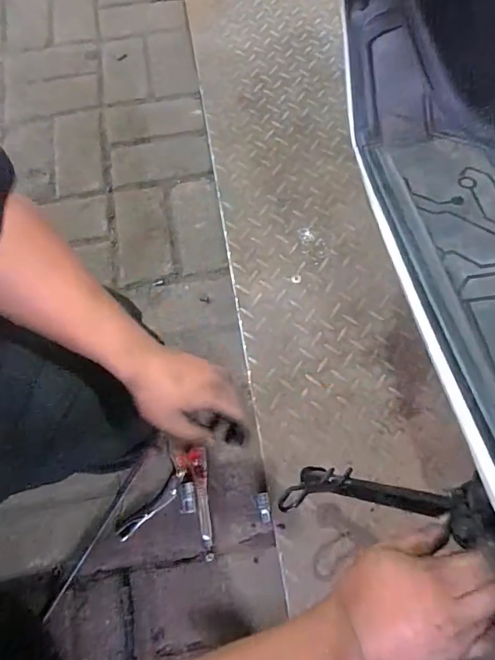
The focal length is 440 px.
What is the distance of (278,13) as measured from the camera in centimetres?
96.1

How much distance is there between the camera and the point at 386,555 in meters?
0.35

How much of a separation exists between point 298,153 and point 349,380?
45.4 cm

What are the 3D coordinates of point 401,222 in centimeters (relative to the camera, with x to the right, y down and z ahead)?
(13.7, -9.5, 37.8)

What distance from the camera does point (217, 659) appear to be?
0.32 m

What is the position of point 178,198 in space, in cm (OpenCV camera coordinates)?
(-13.0, -25.3, 83.0)

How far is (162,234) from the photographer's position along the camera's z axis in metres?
0.81

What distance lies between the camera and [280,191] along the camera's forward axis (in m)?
0.81

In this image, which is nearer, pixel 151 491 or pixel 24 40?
pixel 151 491

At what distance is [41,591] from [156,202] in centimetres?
64.2

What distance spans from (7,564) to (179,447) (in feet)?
0.90

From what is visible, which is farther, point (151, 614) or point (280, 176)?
point (280, 176)

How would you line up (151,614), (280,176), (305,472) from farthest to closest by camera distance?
(280,176) → (151,614) → (305,472)

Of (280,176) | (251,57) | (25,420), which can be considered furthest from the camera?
(251,57)

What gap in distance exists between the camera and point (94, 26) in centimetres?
97.7

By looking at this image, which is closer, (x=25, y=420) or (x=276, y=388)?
(x=25, y=420)

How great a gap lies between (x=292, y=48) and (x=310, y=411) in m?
0.78

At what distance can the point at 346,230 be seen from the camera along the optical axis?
77.3 cm

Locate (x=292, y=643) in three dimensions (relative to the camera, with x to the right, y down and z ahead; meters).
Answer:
(0.033, 0.223, 0.323)

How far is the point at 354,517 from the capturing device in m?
0.63

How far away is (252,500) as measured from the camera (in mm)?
646

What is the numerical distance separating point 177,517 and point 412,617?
0.40 m

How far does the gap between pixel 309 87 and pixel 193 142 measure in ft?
0.91
